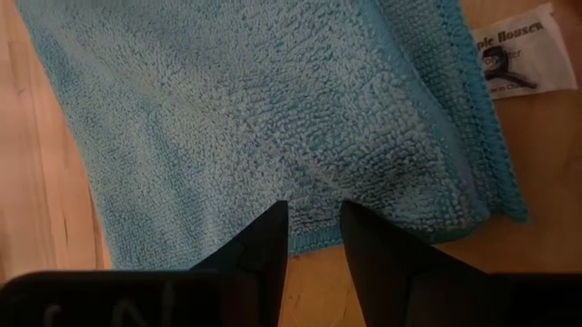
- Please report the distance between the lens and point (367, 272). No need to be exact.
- I'd say 3 inches.
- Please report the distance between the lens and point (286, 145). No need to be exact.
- I'd say 5 inches.
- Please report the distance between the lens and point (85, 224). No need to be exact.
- I'd say 8 inches.
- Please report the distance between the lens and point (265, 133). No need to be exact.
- I'd say 5 inches.
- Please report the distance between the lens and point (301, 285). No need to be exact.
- I'd say 5 inches.
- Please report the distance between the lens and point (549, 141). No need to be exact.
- I'd say 3 inches.
